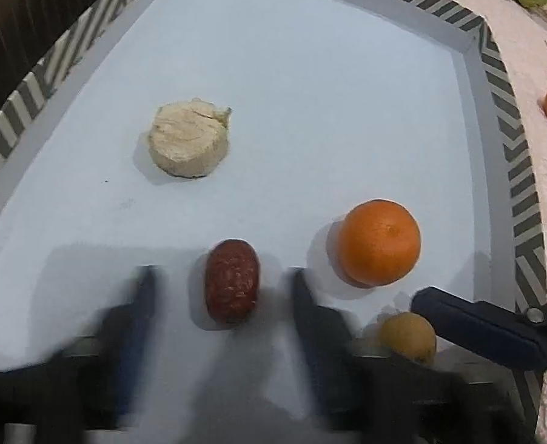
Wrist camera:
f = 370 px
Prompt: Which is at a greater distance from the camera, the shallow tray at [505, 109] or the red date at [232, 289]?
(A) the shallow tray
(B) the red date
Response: A

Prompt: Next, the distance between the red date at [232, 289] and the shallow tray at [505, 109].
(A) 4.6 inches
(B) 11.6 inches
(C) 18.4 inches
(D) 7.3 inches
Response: D

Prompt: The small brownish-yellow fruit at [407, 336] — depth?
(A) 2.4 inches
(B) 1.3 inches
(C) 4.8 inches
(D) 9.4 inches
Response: C

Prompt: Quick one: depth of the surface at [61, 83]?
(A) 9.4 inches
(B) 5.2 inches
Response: B

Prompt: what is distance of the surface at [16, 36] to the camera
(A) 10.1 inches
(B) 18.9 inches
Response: A

